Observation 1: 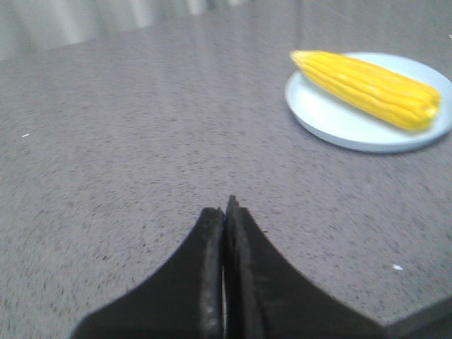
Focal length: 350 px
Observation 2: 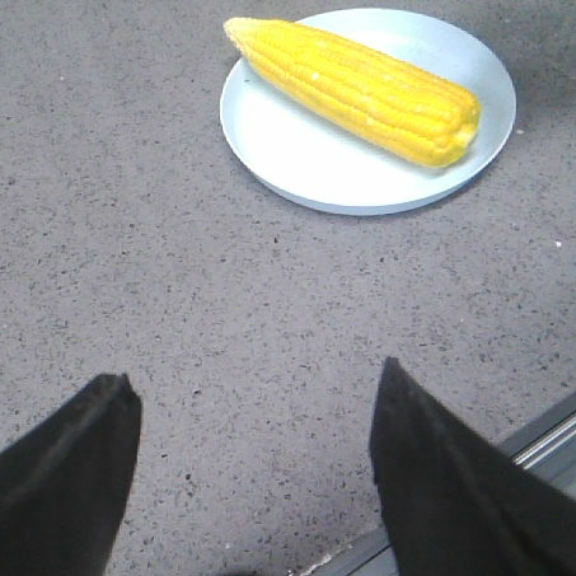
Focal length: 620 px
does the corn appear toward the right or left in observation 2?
Right.

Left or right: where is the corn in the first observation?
Right.

